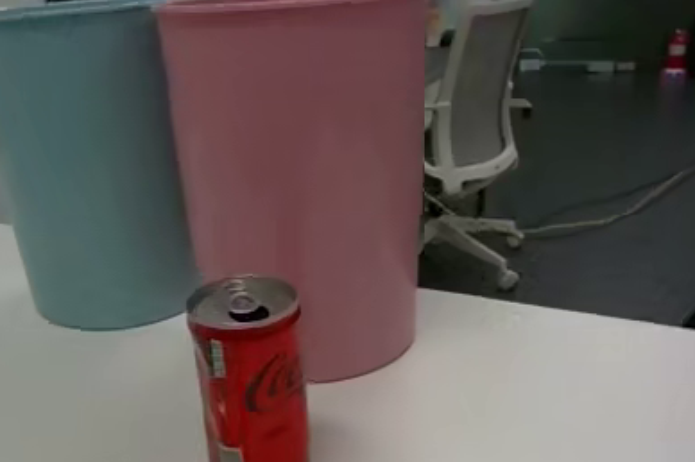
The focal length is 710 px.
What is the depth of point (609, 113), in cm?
482.7
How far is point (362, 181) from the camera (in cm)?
38.8
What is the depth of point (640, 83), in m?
5.72
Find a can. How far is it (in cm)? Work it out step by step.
Location: (249, 414)
Edge pixels: (201, 395), (305, 387)
Apparent size = √((305 - 201)² + (395 - 387)²) = 104 px
True size ≈ 4.8 cm
Distance from the camera = focal length · true size / apparent size = 710 · 4.8 / 104 = 32.8 cm
